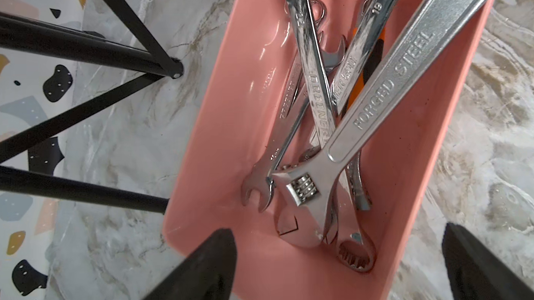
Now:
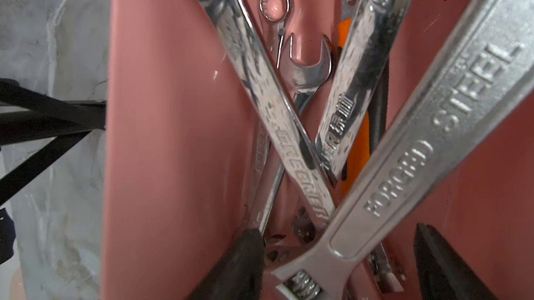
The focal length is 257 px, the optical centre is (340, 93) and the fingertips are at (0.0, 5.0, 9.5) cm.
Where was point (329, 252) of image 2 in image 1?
[327, 157]
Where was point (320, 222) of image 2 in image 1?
[324, 141]
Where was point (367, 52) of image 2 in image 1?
[368, 34]
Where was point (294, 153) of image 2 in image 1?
[318, 90]
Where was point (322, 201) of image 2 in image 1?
[328, 125]
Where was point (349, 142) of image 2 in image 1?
[352, 90]
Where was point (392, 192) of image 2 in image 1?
[370, 112]
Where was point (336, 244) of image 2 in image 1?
[332, 151]
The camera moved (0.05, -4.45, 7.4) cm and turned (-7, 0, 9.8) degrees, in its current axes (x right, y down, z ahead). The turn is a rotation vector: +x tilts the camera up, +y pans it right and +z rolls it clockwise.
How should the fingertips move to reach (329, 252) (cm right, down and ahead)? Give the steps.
In image 1: (327, 157)
Lens distortion: small
With the camera's turn undone = (327, 157) rotated by (7, 0, -9.8) degrees = (335, 126)
Parallax in y = 126 - 252 = -126 px
Pixels from centre = 126 - 93 = 33 px
Depth = (focal length · move down - pixels from centre · move ahead) / parallax = (257 · (-4.45) - 33 · 7.4) / (-126) = (-1143.65 - 244.2) / (-126) = -1387.85 / (-126) = 11.0 cm
Right of the camera ≈ -0.5 cm
Down from the camera ≈ 6.4 cm
Offset = (right, down, depth) - fingertips = (-0.5, 6.4, 11.0) - (0.0, 5.0, 9.5) = (-0.5, 1.4, 1.5) cm
Would the fingertips close on that exact spot? no
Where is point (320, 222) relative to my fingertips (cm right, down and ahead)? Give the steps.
In image 1: (324, 141)
Lens distortion: small
With the camera's turn undone = (324, 141) rotated by (7, 0, -9.8) degrees = (330, 111)
Parallax in y = 111 - 222 = -111 px
Pixels from centre = 111 - 93 = 18 px
Depth = (focal length · move down - pixels from centre · move ahead) / parallax = (257 · (-4.45) - 18 · 7.4) / (-111) = (-1143.65 - 133.2) / (-111) = -1276.85 / (-111) = 11.5 cm
Right of the camera ≈ -0.9 cm
Down from the camera ≈ 5.4 cm
Offset = (right, down, depth) - fingertips = (-0.9, 5.4, 11.5) - (0.0, 5.0, 9.5) = (-0.9, 0.4, 2.0) cm
Would the fingertips close on that exact spot? no
